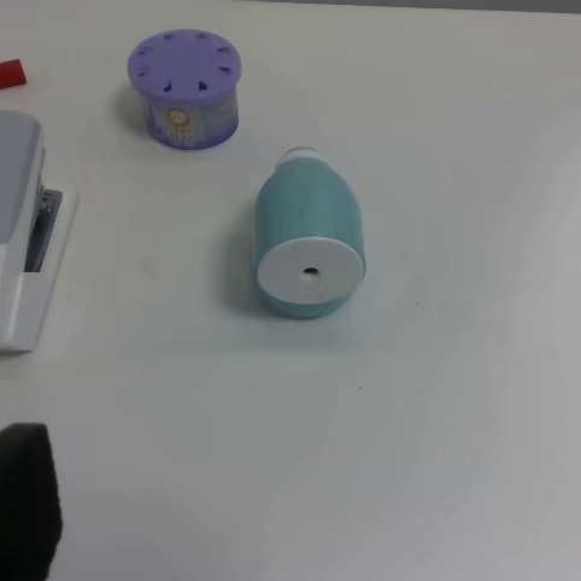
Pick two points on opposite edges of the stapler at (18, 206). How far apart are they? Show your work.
Real size ≈ 13.6 cm
Edges: (18, 113), (18, 350)
Size in pixels = 350 - 113 = 237 px
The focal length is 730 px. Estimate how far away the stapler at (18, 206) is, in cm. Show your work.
Depth = focal length · real size / size in pixels = 730 · 13.6 / 237 = 41.9 cm
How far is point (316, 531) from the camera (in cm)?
36.8
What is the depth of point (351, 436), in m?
0.399
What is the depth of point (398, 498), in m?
0.380
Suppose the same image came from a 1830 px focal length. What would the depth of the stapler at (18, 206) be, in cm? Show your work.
Depth = focal length · real size / size in pixels = 1830 · 13.6 / 237 = 105.0 cm
